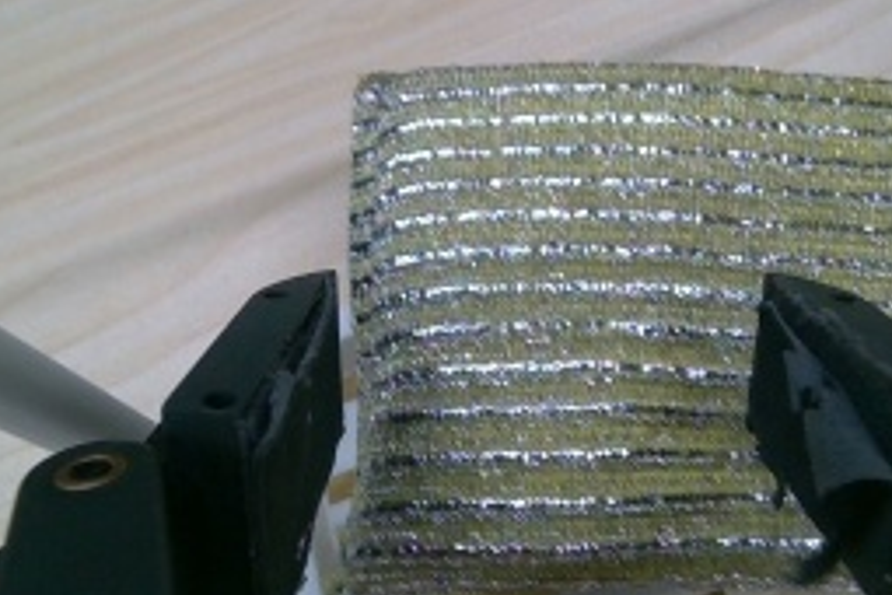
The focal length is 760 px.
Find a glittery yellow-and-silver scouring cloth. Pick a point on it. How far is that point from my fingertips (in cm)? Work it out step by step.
Where the fingertips would meet: pixel (551, 334), depth ≈ 11.2 cm
Glittery yellow-and-silver scouring cloth: pixel (589, 197), depth ≈ 10.8 cm
Forward = object depth - fingertip depth = 10.8 - 11.2 = -0.4 cm
Right of the fingertips ≈ 0.5 cm
Down from the fingertips ≈ -2.0 cm
Total distance = sqrt(forward^2 + right^2 + down^2) = sqrt((-0.4)^2 + 0.5^2 + (-2.0)^2) = 2.1 cm
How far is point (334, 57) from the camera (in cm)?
20.7
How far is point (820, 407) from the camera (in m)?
0.079
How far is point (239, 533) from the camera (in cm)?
6.6
